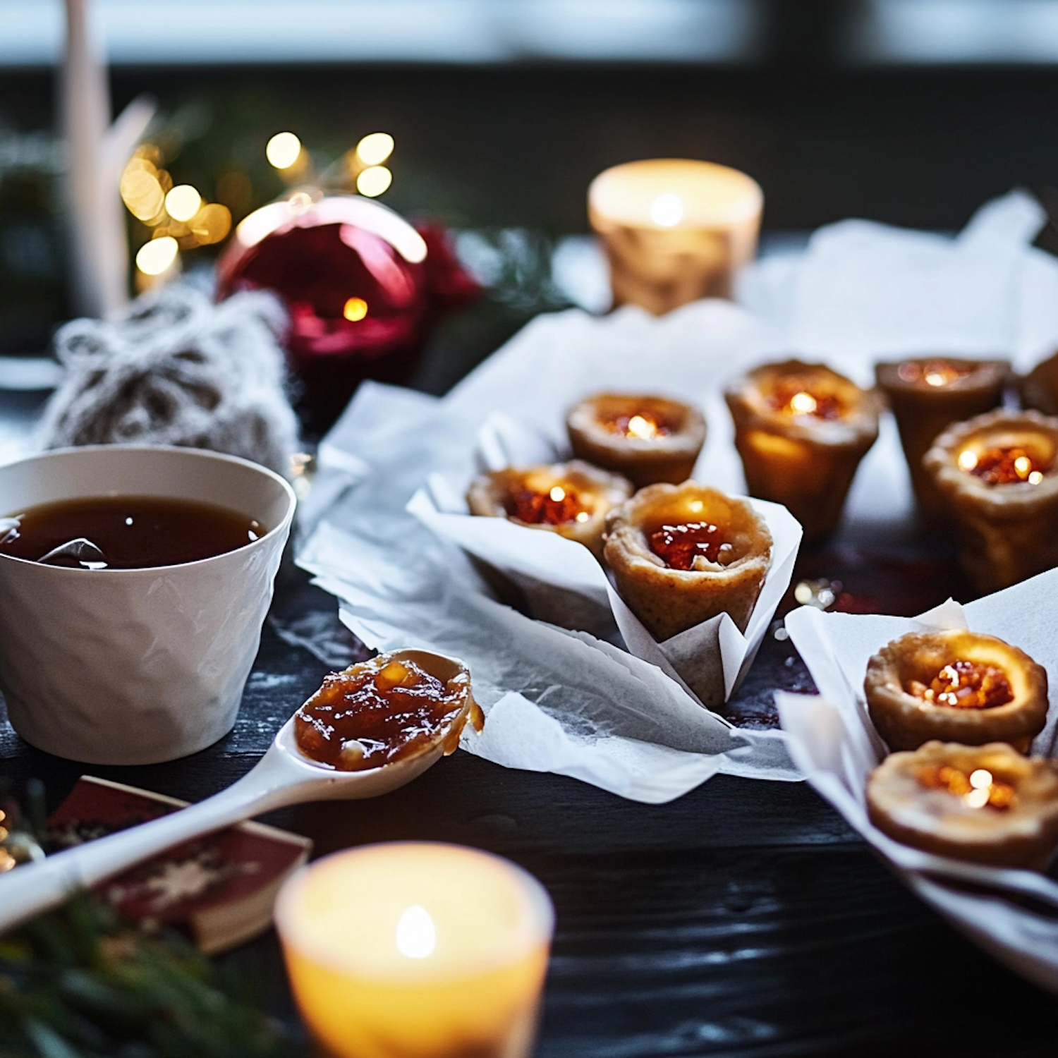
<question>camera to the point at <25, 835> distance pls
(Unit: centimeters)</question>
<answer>54.5cm</answer>
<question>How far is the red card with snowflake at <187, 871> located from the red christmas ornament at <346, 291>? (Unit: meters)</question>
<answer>0.336m</answer>
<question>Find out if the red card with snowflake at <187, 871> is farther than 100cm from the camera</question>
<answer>no</answer>
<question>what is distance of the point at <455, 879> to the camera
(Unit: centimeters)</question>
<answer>51.1cm</answer>
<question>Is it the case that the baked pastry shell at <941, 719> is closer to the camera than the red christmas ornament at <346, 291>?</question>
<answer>yes</answer>
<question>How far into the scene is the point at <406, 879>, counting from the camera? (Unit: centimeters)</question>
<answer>51.2cm</answer>
